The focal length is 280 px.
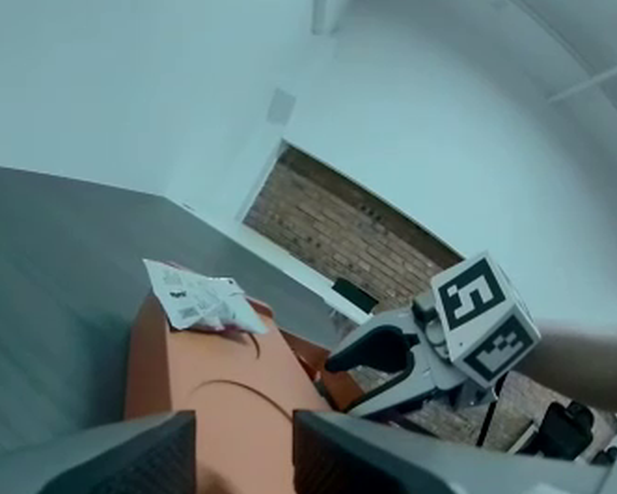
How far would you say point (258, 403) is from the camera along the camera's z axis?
5.45 inches

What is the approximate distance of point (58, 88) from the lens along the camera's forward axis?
38.3cm

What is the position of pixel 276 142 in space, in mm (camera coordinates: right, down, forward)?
(-182, -661, 1739)

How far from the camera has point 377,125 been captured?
1764mm

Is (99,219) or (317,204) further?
(317,204)

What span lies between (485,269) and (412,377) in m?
0.110

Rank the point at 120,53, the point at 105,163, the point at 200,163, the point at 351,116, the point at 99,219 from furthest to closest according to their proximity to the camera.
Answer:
the point at 351,116 → the point at 200,163 → the point at 105,163 → the point at 120,53 → the point at 99,219

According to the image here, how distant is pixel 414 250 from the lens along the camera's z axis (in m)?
1.962

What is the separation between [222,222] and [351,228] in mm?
932

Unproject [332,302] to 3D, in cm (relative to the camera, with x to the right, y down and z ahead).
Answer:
(10.6, 23.5, 119.3)

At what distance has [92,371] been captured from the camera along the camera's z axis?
0.500ft

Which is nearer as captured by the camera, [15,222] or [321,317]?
[15,222]

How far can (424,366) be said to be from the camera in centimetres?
23.8

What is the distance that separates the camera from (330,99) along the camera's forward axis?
174.1cm

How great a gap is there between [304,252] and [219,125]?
1033 millimetres

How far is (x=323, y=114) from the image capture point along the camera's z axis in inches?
68.82

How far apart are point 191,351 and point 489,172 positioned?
7.133 feet

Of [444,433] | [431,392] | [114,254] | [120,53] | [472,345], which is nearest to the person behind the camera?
[472,345]

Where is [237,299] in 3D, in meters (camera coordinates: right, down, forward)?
(-0.060, 0.045, 0.232)

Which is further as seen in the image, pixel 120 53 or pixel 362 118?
pixel 362 118

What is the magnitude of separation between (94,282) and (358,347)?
0.987 feet

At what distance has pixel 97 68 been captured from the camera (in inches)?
17.59

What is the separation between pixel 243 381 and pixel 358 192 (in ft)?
6.139
